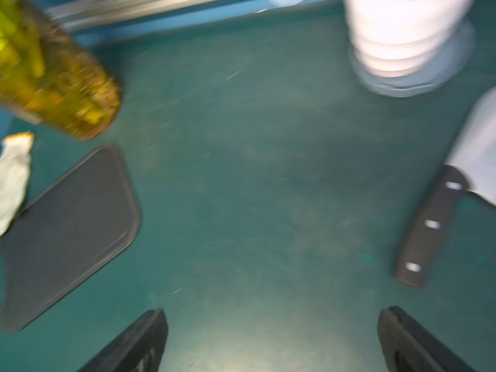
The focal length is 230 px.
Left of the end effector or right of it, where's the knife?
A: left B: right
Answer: B
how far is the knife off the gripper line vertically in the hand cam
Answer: 0.5 centimetres up
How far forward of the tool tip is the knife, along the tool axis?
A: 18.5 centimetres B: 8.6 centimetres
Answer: A
